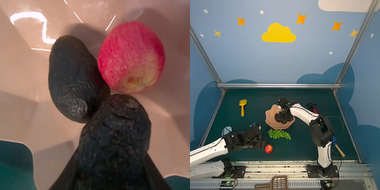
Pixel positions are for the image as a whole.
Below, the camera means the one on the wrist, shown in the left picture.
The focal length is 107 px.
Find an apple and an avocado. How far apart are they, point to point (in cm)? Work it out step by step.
Apple: pixel (131, 55), depth ≈ 7.5 cm
Avocado: pixel (72, 78), depth ≈ 8.8 cm
Offset in the image plane ≈ 4.8 cm
Depth offset = 8.8 - 7.5 = 1.3 cm
Straight-line distance = √(offset in the image plane² + depth offset²) = √(4.8² + 1.3²) = 5.0 cm
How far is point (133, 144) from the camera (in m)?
0.062
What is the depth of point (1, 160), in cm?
23.9
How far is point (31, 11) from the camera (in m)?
0.109
